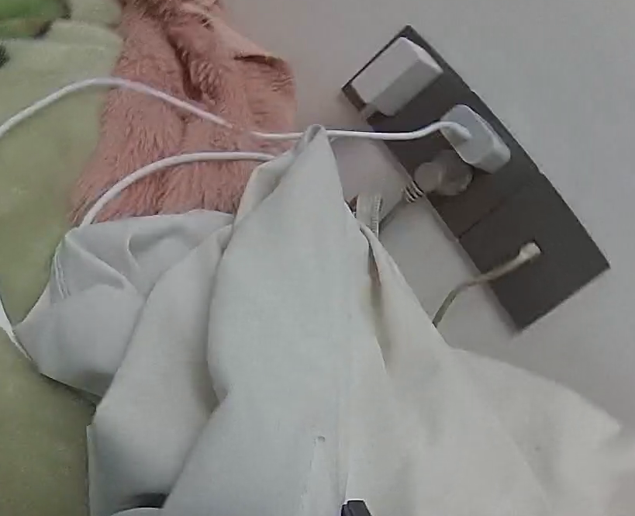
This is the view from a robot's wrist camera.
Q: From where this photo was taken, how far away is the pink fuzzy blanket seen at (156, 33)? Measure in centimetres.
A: 32.9 centimetres
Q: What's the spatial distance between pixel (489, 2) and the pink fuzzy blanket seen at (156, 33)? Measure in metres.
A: 0.294 metres
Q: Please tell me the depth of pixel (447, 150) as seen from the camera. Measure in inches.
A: 18.4 inches
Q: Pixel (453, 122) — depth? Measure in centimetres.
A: 45.7 centimetres
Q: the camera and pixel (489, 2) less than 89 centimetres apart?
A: yes
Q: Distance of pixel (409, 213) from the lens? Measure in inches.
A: 19.4 inches
